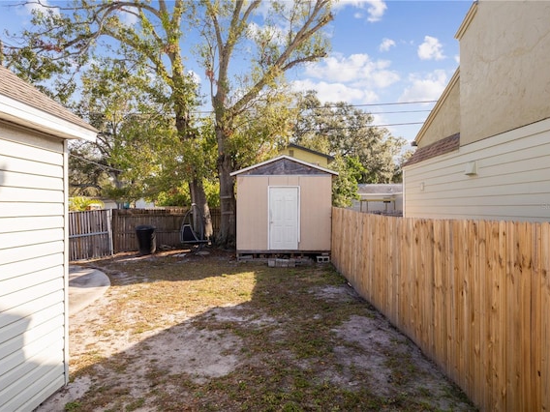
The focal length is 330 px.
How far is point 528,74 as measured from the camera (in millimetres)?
4401

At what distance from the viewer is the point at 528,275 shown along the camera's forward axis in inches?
82.9

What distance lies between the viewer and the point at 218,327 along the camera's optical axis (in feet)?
14.4

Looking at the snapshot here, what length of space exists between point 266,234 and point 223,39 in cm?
750

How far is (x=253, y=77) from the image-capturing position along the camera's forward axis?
11757 millimetres

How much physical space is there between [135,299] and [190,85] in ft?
25.2

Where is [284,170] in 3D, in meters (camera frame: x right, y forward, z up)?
(0.26, 9.42, 1.02)

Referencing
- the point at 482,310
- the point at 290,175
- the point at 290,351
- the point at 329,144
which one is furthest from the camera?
the point at 329,144

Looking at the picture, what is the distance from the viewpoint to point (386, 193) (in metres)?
25.2

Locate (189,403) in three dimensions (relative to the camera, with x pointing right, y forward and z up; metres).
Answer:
(-0.70, 2.65, -1.61)

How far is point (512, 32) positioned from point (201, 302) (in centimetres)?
625

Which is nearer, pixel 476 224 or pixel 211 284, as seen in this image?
pixel 476 224

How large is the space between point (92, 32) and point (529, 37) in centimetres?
1210

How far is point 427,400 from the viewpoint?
2.69 meters

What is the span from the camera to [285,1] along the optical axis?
12125 mm

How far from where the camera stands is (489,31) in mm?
5338

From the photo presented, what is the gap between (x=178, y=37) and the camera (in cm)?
1088

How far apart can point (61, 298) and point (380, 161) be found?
104 feet

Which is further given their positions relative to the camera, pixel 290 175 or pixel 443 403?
pixel 290 175

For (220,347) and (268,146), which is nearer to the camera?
(220,347)

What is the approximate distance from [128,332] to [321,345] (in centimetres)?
252

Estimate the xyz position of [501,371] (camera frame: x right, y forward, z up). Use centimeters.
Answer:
(159, 235, -117)

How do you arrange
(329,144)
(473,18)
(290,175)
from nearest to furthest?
(473,18) < (290,175) < (329,144)
